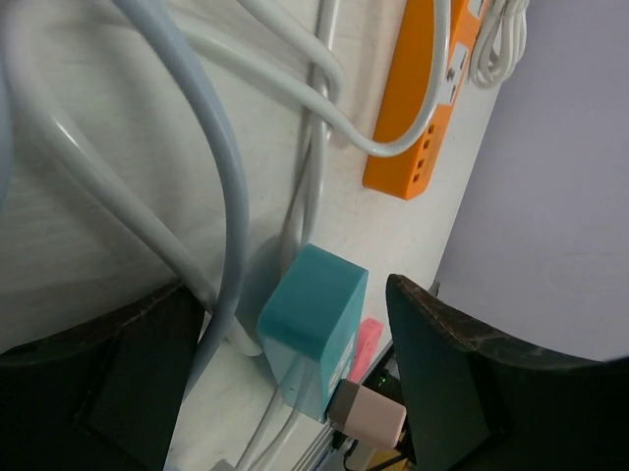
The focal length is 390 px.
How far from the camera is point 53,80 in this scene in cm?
8.5

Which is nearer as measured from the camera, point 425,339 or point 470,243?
point 425,339

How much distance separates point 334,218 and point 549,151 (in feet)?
1.684

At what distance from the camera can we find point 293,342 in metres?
0.159

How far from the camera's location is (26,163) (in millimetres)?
87

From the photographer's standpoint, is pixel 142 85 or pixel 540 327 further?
pixel 540 327

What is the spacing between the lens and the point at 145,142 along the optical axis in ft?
0.363

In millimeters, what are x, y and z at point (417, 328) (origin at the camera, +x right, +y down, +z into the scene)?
(31, 25, 107)

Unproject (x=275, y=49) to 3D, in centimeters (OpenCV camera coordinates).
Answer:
(-1.2, -7.0, 14.0)

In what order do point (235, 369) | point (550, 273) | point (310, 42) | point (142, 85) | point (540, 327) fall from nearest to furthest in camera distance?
point (142, 85)
point (310, 42)
point (235, 369)
point (550, 273)
point (540, 327)

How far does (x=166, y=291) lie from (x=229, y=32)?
8.3cm

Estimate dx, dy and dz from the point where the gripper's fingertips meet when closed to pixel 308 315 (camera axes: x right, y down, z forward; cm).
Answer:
(0.6, 1.5, 1.2)

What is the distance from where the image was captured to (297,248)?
201 millimetres

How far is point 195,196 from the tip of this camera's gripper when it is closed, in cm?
4.9

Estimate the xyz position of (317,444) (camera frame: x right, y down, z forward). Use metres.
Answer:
(0.012, 0.233, 0.435)

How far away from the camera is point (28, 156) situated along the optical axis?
0.087m

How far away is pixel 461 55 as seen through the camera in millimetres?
228

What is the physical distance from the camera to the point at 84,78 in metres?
0.090

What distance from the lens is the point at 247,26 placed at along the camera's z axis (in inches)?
4.93

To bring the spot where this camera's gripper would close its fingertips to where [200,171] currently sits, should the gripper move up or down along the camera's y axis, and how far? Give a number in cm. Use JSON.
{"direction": "up", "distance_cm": 4.0}

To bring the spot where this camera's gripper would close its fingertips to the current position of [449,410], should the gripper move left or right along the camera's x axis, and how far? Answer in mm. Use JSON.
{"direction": "right", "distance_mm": 36}

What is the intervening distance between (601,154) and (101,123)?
0.671 meters

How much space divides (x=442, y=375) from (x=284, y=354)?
97mm

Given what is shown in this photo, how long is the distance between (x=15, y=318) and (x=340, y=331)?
0.117 m

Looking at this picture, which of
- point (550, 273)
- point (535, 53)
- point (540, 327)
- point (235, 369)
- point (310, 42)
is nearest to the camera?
point (310, 42)

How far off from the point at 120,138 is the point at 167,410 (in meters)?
0.079

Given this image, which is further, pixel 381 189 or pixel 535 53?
pixel 535 53
